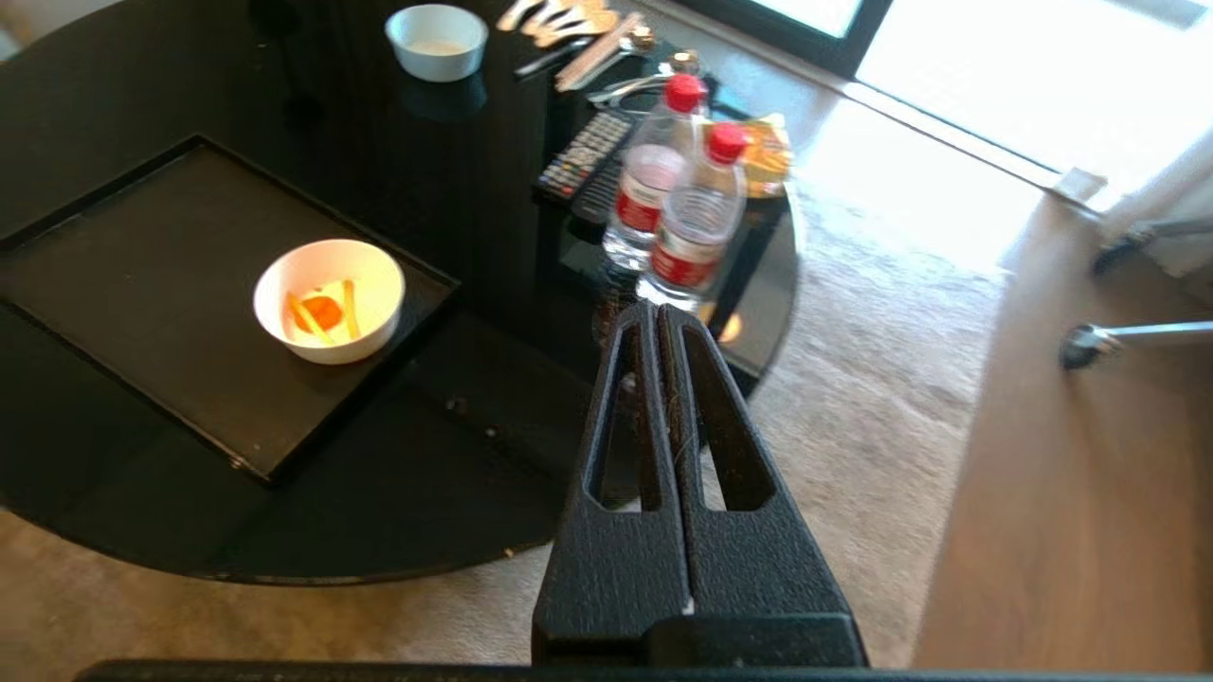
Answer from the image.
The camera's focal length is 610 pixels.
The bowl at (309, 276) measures 121 mm across.
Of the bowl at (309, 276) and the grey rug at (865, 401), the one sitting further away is the grey rug.
